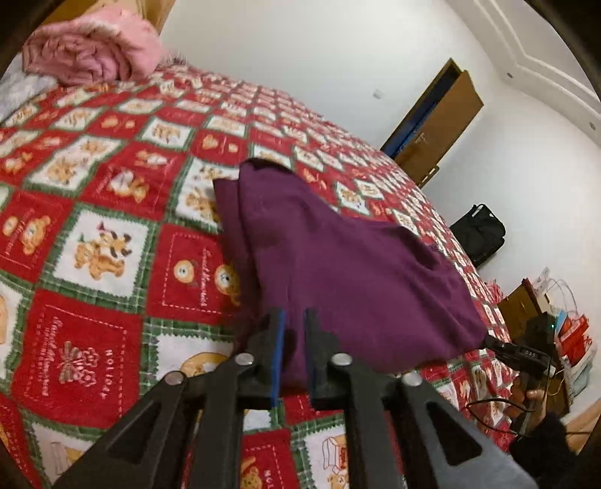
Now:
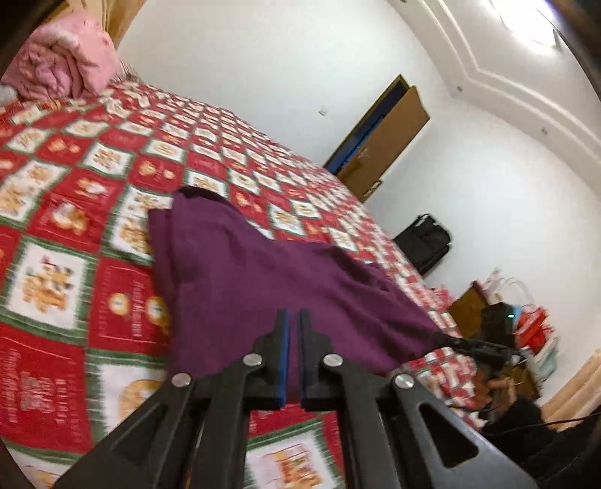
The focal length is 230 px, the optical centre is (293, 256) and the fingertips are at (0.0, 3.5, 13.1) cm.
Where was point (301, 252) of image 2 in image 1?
[371, 230]
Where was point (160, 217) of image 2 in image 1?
[228, 186]
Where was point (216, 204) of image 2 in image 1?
[287, 176]
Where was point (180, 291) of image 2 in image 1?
[253, 260]
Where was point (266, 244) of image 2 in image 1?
[338, 219]
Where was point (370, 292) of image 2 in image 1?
[433, 277]
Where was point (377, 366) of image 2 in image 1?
[440, 353]
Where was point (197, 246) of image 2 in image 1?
[270, 215]
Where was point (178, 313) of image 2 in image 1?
[251, 283]
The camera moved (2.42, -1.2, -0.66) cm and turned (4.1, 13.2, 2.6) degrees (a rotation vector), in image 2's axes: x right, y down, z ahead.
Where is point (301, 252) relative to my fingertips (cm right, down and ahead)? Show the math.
Same point in image 1: (371, 230)
Lens distortion: too large to triangulate
Depth ~ 36.4 cm
Right of the camera = (x - centre x) * depth / focal length = (301 - 293) * 36.4 / 230 = 1.3 cm
Down from the camera = (y - centre y) * depth / focal length = (252 - 256) * 36.4 / 230 = -0.6 cm
From the fingertips = (right, down, depth) - fingertips = (1.3, -0.6, 36.4) - (0.0, 3.5, 13.1) = (1.3, -4.1, 23.3) cm
Between the fingers? no
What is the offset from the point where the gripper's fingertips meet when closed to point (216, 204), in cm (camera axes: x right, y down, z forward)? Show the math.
Same point in image 1: (287, 176)
Lens distortion: too large to triangulate
Depth ~ 29.0 cm
Right of the camera ~ -10.3 cm
Down from the camera ~ -7.0 cm
From the fingertips = (right, down, depth) - fingertips = (-10.3, -7.0, 29.0) - (0.0, 3.5, 13.1) = (-10.3, -10.5, 15.9) cm
Between the fingers? no
